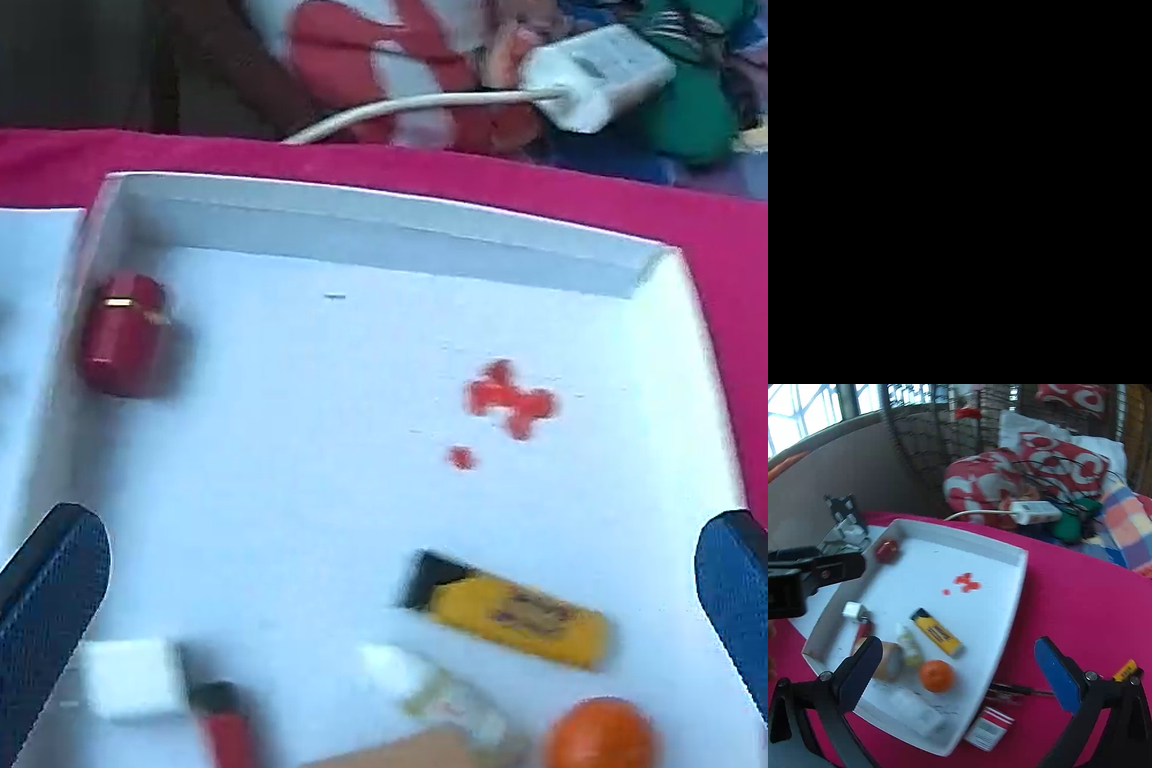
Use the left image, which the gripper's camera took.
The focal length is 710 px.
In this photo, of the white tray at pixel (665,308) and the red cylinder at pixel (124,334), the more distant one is the white tray.
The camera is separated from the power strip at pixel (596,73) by 387 mm.
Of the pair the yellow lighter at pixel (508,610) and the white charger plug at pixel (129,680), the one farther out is the yellow lighter.
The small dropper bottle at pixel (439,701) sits 213 mm from the camera.
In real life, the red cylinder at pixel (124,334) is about 48 mm long.
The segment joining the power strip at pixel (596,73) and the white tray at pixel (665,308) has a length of 158 mm.
